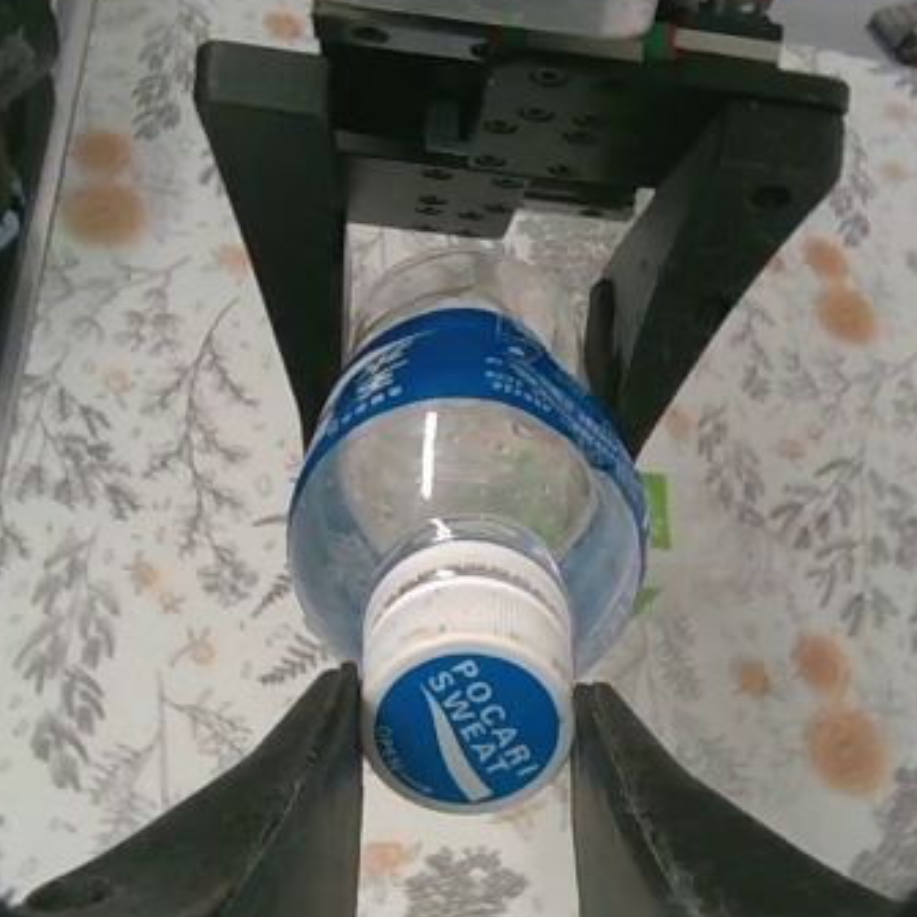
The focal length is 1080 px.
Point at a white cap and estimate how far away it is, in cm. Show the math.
Pixel: (465, 664)
Edge pixels: (466, 541), (466, 811)
Apparent size = 811 - 541 = 270 px
Actual size: about 3.7 cm
Depth = focal length * actual size / apparent size = 1080 * 3.7 / 270 = 14.8 cm
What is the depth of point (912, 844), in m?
0.482
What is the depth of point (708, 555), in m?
0.522
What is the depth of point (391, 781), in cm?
10.6
